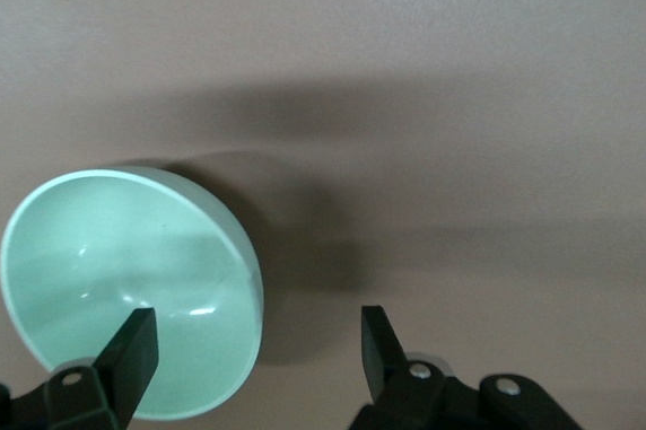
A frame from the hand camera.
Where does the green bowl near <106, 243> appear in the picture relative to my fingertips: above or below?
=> above
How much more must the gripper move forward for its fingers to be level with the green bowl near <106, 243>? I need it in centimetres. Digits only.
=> 9
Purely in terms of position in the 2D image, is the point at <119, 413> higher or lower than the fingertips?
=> lower
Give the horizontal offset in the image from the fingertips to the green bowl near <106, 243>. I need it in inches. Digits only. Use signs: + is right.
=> -4
